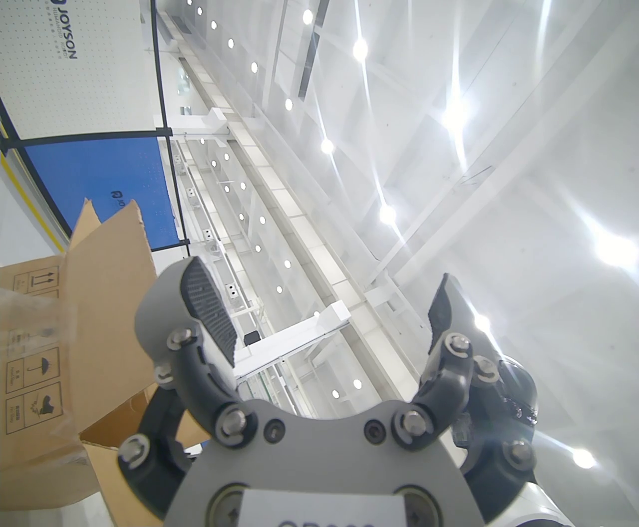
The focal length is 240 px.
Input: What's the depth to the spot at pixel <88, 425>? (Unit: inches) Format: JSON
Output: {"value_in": 7.5}
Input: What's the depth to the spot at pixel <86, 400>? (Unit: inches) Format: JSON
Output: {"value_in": 7.8}
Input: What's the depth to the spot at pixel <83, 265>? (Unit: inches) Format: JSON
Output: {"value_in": 10.5}
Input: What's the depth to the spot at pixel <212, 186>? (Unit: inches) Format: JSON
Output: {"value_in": 283.3}
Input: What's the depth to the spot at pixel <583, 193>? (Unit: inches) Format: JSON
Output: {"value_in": 73.6}
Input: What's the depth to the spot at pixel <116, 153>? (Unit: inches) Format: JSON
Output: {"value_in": 75.1}
